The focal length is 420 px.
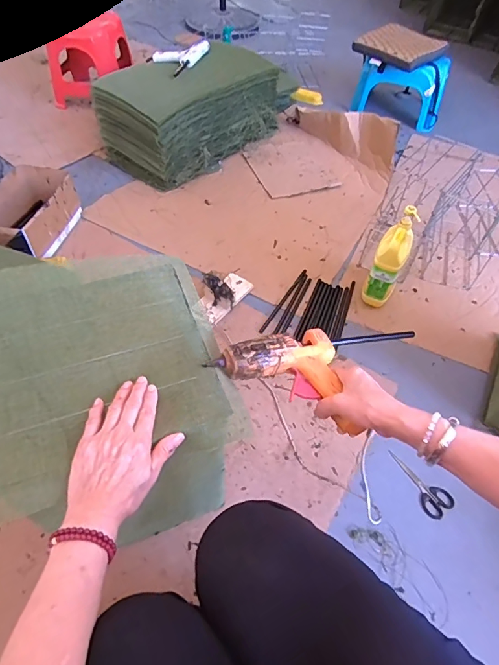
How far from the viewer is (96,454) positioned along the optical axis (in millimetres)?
437

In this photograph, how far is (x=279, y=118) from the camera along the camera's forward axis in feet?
5.601

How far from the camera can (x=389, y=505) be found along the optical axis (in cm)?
83.8

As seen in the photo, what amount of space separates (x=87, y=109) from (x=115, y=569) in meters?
1.704

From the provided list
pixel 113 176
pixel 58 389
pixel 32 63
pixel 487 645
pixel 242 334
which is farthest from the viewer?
pixel 32 63

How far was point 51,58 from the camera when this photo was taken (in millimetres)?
1630

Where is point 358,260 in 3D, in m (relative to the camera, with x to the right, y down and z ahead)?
(0.322, -0.213, 1.237)

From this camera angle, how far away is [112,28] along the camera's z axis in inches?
63.24

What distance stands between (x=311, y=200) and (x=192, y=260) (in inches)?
18.80

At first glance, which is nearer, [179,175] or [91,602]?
[91,602]

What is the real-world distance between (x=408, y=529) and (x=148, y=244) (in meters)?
0.995

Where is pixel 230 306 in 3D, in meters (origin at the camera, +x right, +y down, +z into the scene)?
(-0.050, -0.069, 1.104)

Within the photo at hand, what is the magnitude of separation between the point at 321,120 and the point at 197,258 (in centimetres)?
82.8

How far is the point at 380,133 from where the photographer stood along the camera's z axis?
150.6 centimetres

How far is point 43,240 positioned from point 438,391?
1.096 metres

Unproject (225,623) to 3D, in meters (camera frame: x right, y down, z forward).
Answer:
(-0.022, 0.263, 0.380)

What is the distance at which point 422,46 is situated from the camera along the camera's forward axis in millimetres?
1547

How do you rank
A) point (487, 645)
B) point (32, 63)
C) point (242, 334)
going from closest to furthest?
point (487, 645)
point (242, 334)
point (32, 63)

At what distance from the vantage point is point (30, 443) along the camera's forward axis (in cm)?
46.6

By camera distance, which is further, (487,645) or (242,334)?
(242,334)

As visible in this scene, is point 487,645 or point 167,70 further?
point 167,70

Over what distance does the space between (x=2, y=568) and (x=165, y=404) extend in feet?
1.752

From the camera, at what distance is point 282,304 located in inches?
44.85
